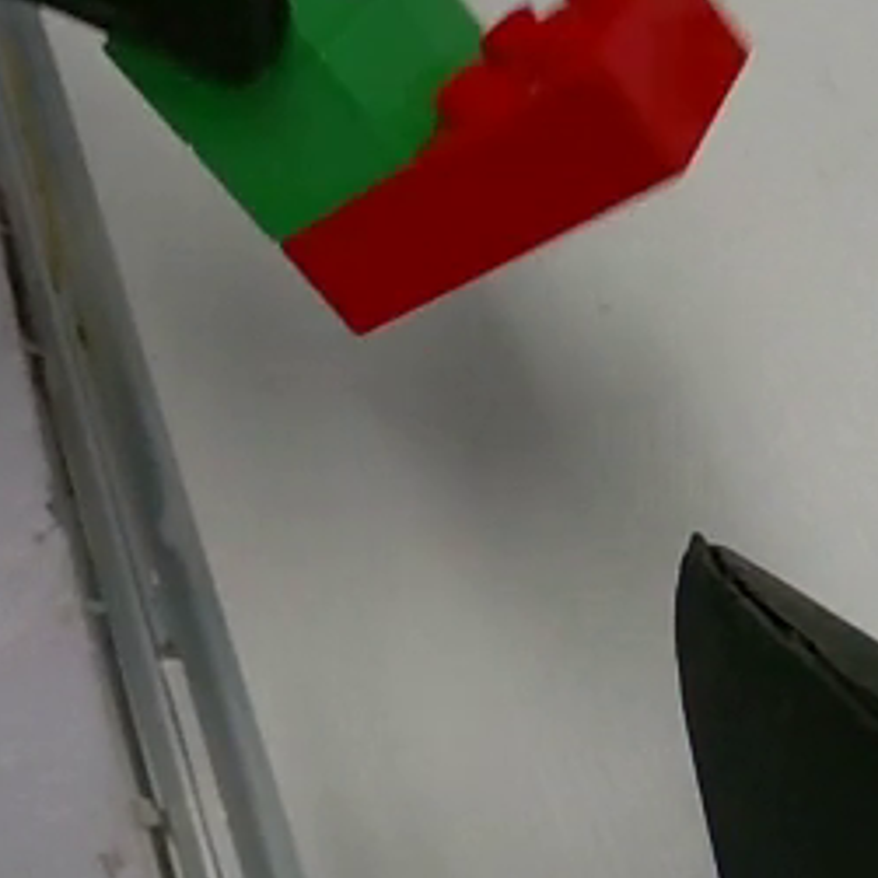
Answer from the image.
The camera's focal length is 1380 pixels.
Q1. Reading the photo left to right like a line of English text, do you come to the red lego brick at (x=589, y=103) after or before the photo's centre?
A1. after

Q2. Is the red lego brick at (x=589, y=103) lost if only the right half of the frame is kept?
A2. no

